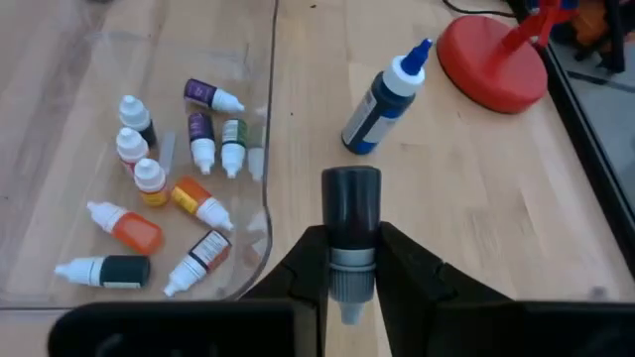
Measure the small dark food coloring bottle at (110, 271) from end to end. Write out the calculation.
Actual span ≈ 5.9 cm
Edge pixels: (55, 271), (149, 271)
Apparent span = 149 − 55 = 94 px
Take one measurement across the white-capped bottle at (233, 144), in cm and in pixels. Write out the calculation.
Actual span ≈ 5.1 cm
Edge pixels: (231, 178), (235, 118)
Apparent span = √((235 − 231)² + (178 − 118)²) = 60 px
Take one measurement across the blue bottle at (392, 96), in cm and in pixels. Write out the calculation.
Actual span ≈ 3.2 cm
Edge pixels: (372, 84), (407, 106)
Apparent span = √((407 − 372)² + (106 − 84)²) = 41 px
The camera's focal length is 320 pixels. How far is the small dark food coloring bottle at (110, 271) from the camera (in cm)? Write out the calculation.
Depth = focal length × actual span ÷ apparent span = 320 × 5.9 ÷ 94 = 20.1 cm
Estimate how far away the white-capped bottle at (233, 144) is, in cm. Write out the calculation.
Depth = focal length × actual span ÷ apparent span = 320 × 5.1 ÷ 60 = 27.2 cm
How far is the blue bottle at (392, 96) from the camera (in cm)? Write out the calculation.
Depth = focal length × actual span ÷ apparent span = 320 × 3.2 ÷ 41 = 25.0 cm
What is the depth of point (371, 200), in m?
0.104
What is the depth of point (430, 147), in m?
0.340
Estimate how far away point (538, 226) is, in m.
0.331
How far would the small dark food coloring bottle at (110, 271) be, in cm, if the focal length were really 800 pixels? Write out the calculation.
Depth = focal length × actual span ÷ apparent span = 800 × 5.9 ÷ 94 = 50.2 cm
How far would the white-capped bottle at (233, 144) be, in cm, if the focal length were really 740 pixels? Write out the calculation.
Depth = focal length × actual span ÷ apparent span = 740 × 5.1 ÷ 60 = 62.9 cm
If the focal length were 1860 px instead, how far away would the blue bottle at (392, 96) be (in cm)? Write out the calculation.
Depth = focal length × actual span ÷ apparent span = 1860 × 3.2 ÷ 41 = 145.2 cm
